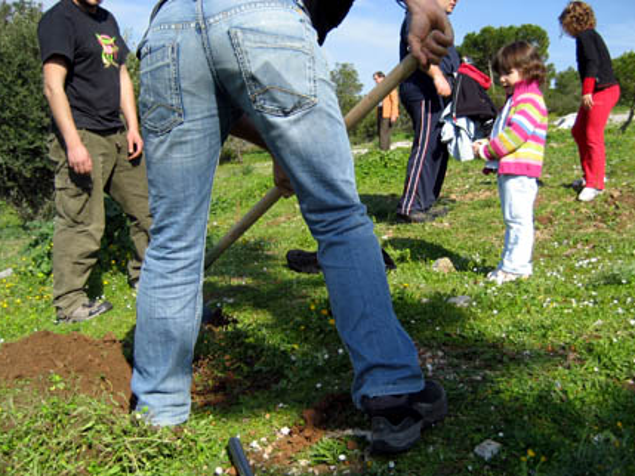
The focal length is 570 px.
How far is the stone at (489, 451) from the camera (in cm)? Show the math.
Opposite edges: (477, 456), (497, 441)
Physical span ~ 9.4 cm
Span in pixels = sqrt((497 - 477)**2 + (456 - 441)**2) = 25 px
Distance = focal length * physical span / span in pixels = 570 * 9.4 / 25 = 214.3 cm
